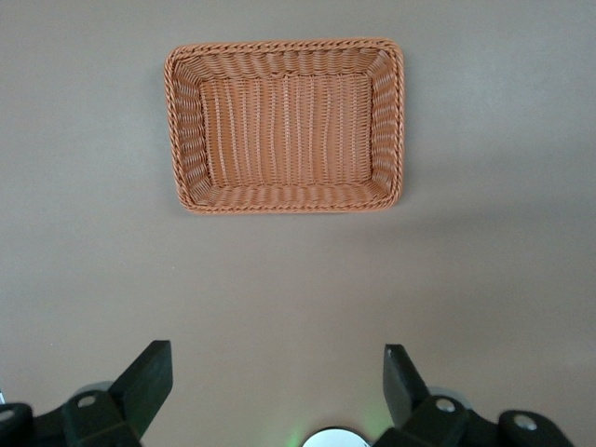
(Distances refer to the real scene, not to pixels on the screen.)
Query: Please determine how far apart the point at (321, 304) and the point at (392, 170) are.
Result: Estimated: 10.6 inches.
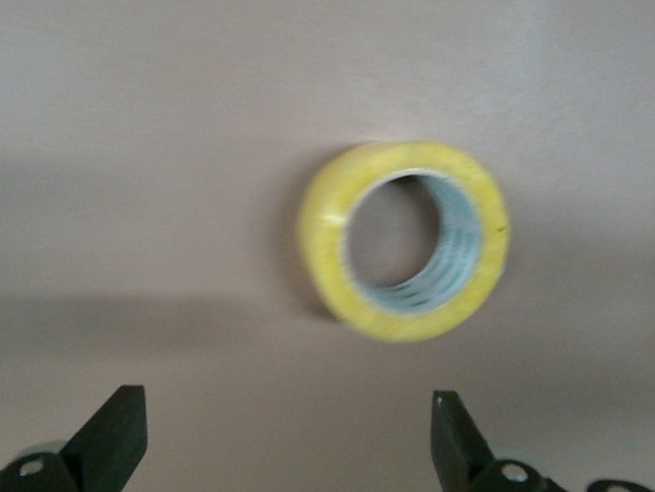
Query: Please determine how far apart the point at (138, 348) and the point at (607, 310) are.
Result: Estimated: 12.6 inches.
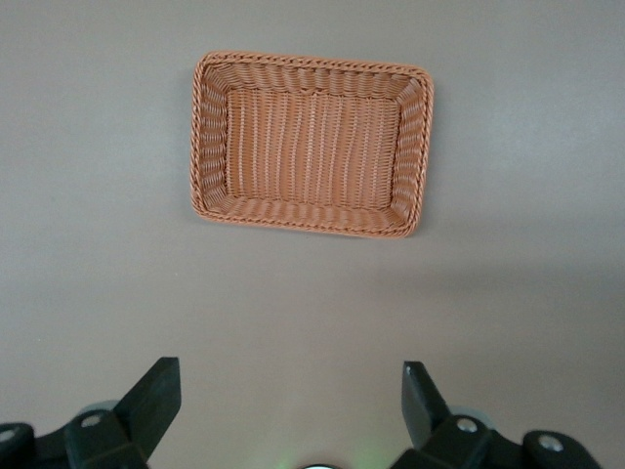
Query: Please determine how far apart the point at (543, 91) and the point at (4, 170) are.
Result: Estimated: 35.0 inches.
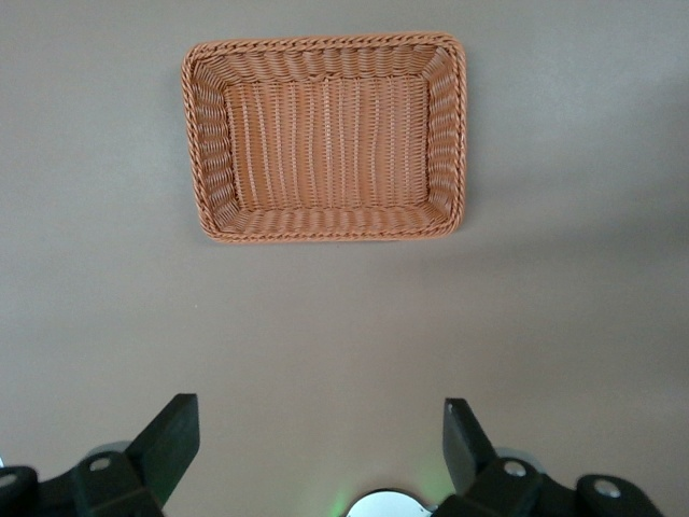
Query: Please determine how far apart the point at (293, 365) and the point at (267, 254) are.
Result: Estimated: 7.2 inches.
